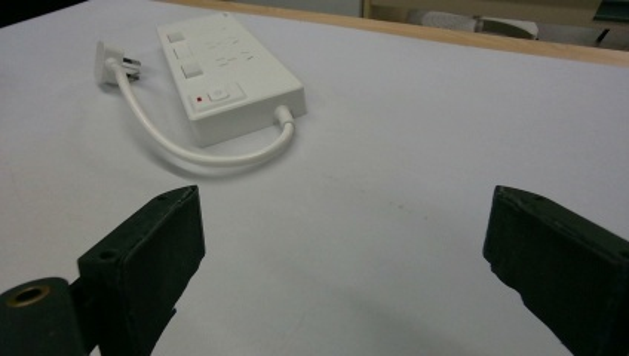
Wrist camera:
1. Q: distance between the spot at pixel (x=125, y=248) and the spot at pixel (x=368, y=40)?
A) 2.9 in
B) 6.3 in
C) 13.7 in
D) 29.6 in
C) 13.7 in
2. Q: distance between the spot at pixel (x=71, y=199) and the spot at pixel (x=454, y=284)?
A) 17.8 in
B) 8.9 in
B) 8.9 in
3. Q: distance between the spot at pixel (x=269, y=276) and the spot at pixel (x=223, y=175)?
A) 1.5 in
B) 3.2 in
C) 0.7 in
D) 0.3 in
B) 3.2 in
4. Which is the more distant of the spot at pixel (x=368, y=40) and the spot at pixel (x=269, y=276)?
A) the spot at pixel (x=269, y=276)
B) the spot at pixel (x=368, y=40)
B) the spot at pixel (x=368, y=40)
5. Ranking the spot at pixel (x=279, y=43) and the spot at pixel (x=454, y=284) by distance from the camera, which comes out farther?
A) the spot at pixel (x=279, y=43)
B) the spot at pixel (x=454, y=284)
A) the spot at pixel (x=279, y=43)
6. Work out how far the spot at pixel (x=71, y=199) is from the camera's viewpoint.
A) 14.0 in
B) 7.9 in
B) 7.9 in
7. The spot at pixel (x=125, y=248) and the spot at pixel (x=223, y=175): which of them is farther from the lens?
A) the spot at pixel (x=125, y=248)
B) the spot at pixel (x=223, y=175)
B) the spot at pixel (x=223, y=175)
